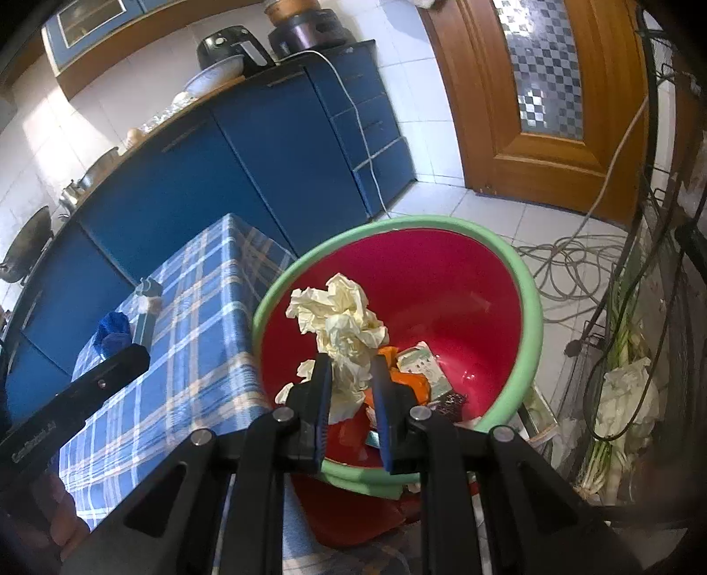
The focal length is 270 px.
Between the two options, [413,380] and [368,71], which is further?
[368,71]

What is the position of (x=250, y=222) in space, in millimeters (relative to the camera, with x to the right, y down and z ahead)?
(-313, -219, 796)

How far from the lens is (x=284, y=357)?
270 mm

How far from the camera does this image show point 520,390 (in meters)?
0.124

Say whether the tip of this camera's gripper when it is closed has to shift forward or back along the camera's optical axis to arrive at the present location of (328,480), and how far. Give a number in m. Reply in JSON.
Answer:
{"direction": "forward", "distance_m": 0.027}

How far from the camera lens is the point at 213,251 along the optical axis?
354mm

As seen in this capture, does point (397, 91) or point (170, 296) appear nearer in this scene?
point (170, 296)

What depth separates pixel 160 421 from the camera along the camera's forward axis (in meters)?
0.182

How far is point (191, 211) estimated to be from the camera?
644 millimetres

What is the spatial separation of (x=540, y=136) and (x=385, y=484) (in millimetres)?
1106

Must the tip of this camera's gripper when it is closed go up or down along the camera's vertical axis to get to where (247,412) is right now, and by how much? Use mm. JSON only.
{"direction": "down", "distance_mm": 44}

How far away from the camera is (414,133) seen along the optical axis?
1.107 metres

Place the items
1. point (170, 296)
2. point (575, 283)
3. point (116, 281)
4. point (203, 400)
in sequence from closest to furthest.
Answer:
1. point (203, 400)
2. point (170, 296)
3. point (116, 281)
4. point (575, 283)

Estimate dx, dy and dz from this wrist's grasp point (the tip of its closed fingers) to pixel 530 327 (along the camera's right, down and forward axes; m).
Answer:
(0.109, -0.015, 0.009)

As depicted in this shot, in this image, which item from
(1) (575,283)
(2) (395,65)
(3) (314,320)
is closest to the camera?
(3) (314,320)

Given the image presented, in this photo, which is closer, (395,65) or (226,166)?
(226,166)

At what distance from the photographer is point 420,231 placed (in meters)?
0.268

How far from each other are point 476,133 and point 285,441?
1.148m

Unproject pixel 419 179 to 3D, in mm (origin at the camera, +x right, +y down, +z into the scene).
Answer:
(368, -599, 1320)

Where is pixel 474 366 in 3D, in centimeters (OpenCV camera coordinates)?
(18.6, 10.9, 36.4)

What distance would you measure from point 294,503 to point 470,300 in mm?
261

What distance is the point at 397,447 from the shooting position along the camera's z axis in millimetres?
68

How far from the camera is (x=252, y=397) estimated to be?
6.64 inches

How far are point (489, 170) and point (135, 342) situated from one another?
3.979 feet

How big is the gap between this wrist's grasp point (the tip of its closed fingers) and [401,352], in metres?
0.311

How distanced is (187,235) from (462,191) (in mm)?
1158

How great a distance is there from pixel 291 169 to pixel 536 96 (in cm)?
91.5
